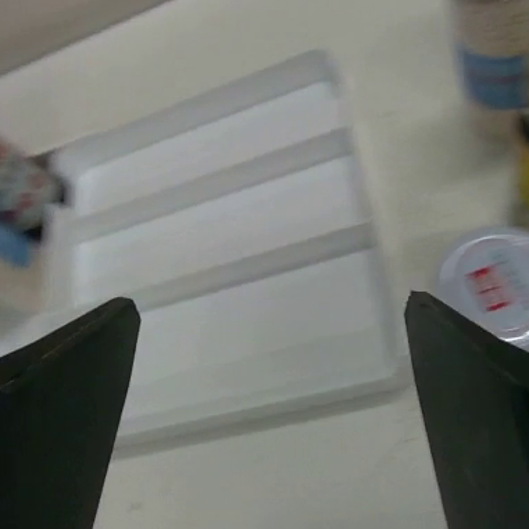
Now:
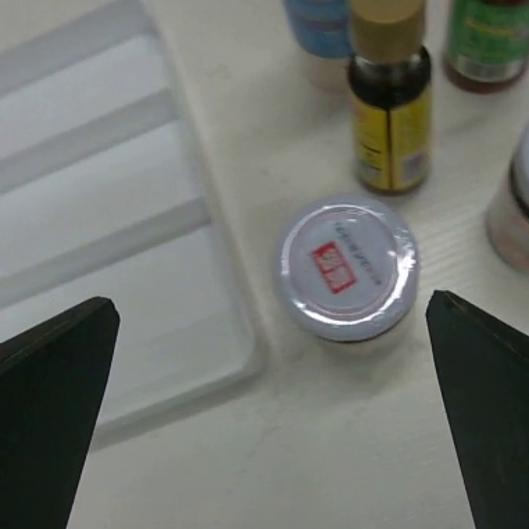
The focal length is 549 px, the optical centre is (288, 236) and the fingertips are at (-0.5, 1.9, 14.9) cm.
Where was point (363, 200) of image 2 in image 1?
[522, 233]
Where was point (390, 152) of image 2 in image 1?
out of view
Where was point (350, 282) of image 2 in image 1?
[504, 303]
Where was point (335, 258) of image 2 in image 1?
[491, 281]
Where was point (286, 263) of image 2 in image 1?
[444, 281]
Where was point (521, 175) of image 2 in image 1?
out of view
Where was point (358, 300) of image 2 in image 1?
[510, 320]
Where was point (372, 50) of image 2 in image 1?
out of view
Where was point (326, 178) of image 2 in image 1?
[482, 218]
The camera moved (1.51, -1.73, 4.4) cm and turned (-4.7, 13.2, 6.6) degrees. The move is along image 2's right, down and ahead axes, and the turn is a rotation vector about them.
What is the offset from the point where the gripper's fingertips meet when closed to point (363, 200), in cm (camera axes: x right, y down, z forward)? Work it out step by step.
Match in image 1: (522, 233)
Lens distortion: small
With the camera's turn undone = (522, 233) rotated by (4.7, -13.2, -6.6) degrees = (380, 171)
Parallax in y = 171 - 200 = -29 px
Pixels from centre = 171 - 236 = -65 px
Depth = (focal length * move down - pixels from centre * move ahead) / parallax = (549 * (-1.73) - (-65) * 4.4) / (-29) = (-949.77 - (-286)) / (-29) = -663.77 / (-29) = 22.9 cm
Right of the camera = (x - centre x) * depth / focal length = (363 - 288) * 22.9 / 549 = 3.1 cm
Down from the camera = (y - centre y) * depth / focal length = (200 - 236) * 22.9 / 549 = -1.5 cm
Offset = (right, down, depth) - fingertips = (3.1, -1.5, 22.9) - (-0.5, 1.9, 14.9) = (3.6, -3.4, 8.0) cm
Between the fingers? no
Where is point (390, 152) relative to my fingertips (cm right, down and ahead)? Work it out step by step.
Match in image 1: out of view, so can't triangulate
Estimated depth ~ 27.0 cm
Right of the camera = (x - centre x) * depth / focal length = (390 - 288) * 27.0 / 549 = 5.0 cm
Down from the camera = (y - centre y) * depth / focal length = (152 - 236) * 27.0 / 549 = -4.1 cm
Offset = (right, down, depth) - fingertips = (5.0, -4.1, 27.0) - (-0.5, 1.9, 14.9) = (5.5, -6.0, 12.1) cm
Between the fingers? no
